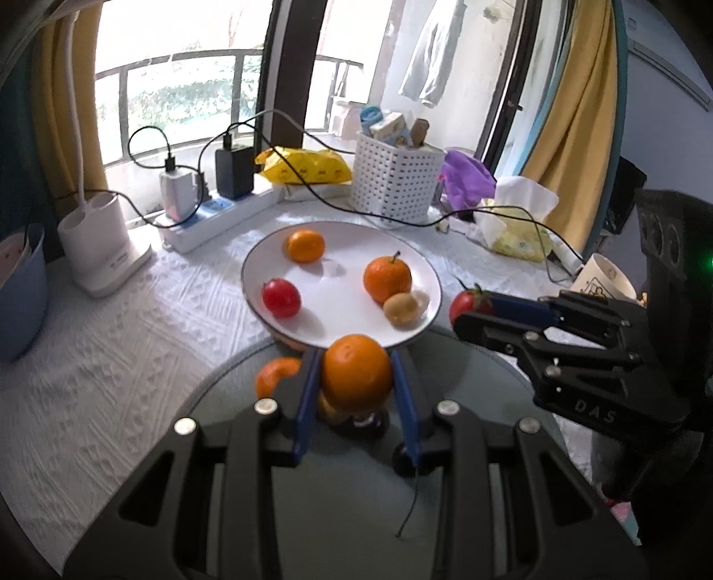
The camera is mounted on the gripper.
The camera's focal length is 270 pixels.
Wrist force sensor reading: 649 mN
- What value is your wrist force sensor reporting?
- My wrist force sensor is reporting 649 mN.
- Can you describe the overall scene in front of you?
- A table with a white textured cloth stands by a window with yellow curtains, holding a plate of small fruits on or behind a dark round surface. One gripper in front holds an orange fruit, while another gripper on the right holds a small red one. Behind the plate are a power strip with chargers and cables, a white basket and some colourful packages.
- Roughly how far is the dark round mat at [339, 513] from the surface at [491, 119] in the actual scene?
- Measured point to point, the dark round mat at [339, 513] and the surface at [491, 119] are 1.124 m apart.
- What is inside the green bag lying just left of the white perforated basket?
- The bag just left of the basket is yellow, not green, and its contents can't be seen.
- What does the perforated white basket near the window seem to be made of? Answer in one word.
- Plastic
